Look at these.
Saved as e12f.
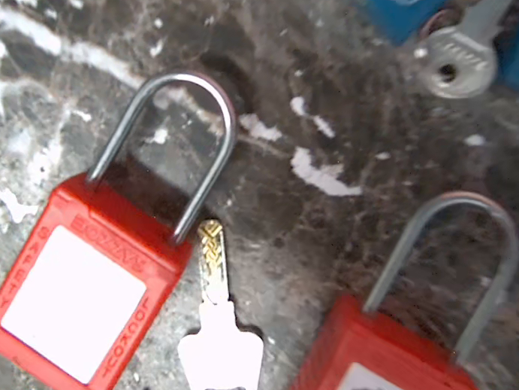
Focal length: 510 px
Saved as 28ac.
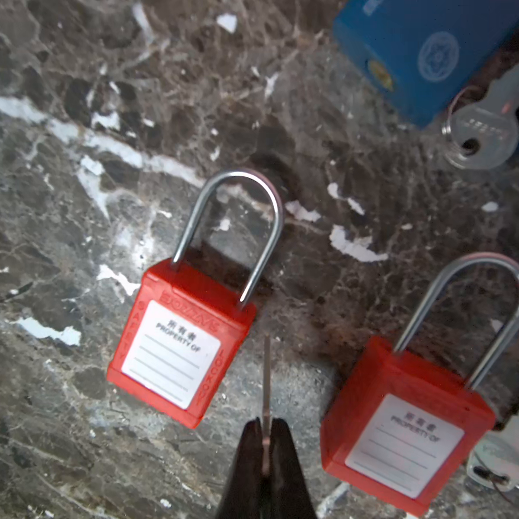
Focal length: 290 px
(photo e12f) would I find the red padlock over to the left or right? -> Left
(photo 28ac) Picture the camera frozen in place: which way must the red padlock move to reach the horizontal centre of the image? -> Left
